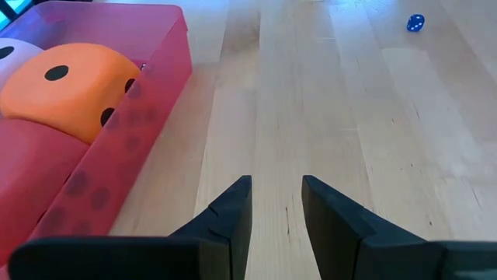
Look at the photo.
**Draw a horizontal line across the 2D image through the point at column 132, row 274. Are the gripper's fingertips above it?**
yes

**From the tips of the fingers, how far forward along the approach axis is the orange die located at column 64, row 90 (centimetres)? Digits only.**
7.5

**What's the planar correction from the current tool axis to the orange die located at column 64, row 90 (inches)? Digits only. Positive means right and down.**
(-5.4, -1.2)

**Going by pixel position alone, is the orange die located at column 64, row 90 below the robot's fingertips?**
no

